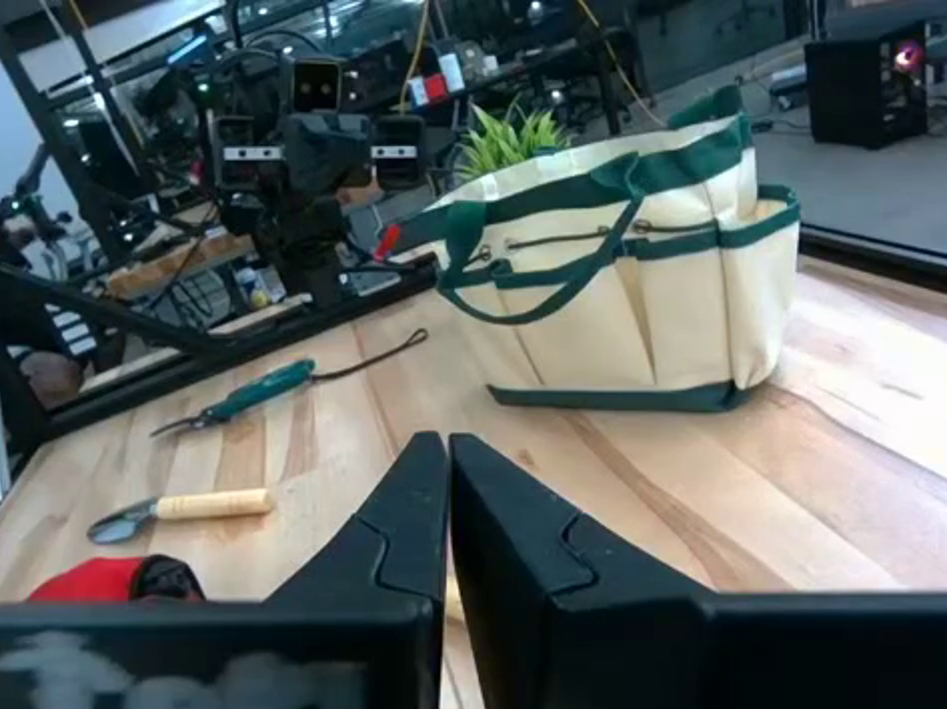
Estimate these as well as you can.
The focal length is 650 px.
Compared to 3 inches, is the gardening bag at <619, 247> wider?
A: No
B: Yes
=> B
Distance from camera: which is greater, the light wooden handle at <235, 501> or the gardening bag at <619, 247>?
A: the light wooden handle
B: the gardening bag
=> A
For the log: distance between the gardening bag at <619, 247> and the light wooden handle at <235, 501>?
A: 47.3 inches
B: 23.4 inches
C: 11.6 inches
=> C
